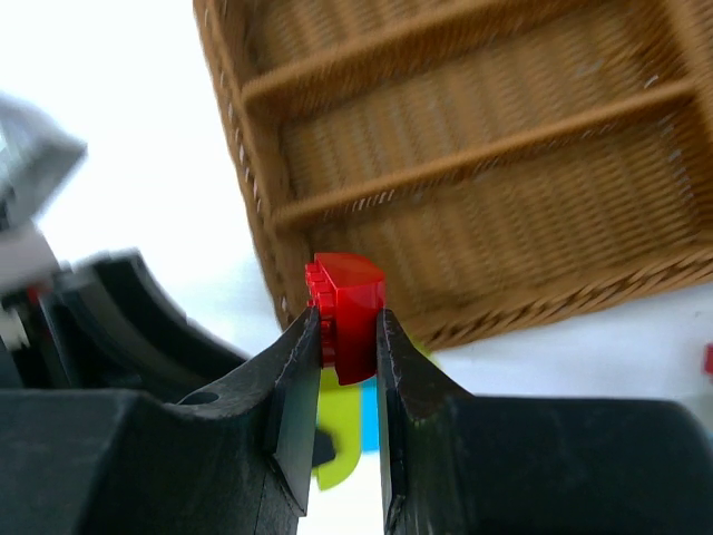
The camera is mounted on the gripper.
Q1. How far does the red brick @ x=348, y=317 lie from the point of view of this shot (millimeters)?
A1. approximately 137 millimeters

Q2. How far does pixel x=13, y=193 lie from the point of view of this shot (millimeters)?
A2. approximately 149 millimeters

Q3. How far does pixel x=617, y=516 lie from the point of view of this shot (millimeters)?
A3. approximately 29 millimeters

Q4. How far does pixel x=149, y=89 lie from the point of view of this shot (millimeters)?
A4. approximately 368 millimeters

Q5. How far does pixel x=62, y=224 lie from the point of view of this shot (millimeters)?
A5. approximately 387 millimeters

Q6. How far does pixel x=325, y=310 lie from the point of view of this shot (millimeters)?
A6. approximately 138 millimeters

